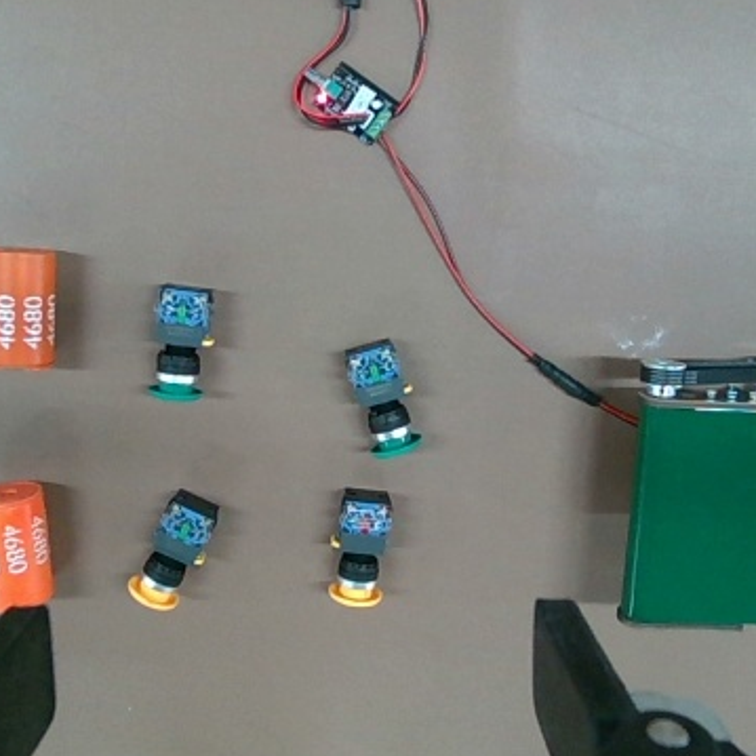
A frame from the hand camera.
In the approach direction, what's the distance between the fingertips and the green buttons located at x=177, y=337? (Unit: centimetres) 39.0 centimetres
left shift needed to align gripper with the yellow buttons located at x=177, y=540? yes
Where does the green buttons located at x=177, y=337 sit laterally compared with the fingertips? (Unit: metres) left by 0.106 metres
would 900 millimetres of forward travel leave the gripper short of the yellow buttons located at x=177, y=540 no
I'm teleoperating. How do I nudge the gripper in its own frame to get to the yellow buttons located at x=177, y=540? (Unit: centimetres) left by 11.1 centimetres; down by 13.3 centimetres; forward by 39.8 centimetres
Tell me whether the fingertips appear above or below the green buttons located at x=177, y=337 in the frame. below
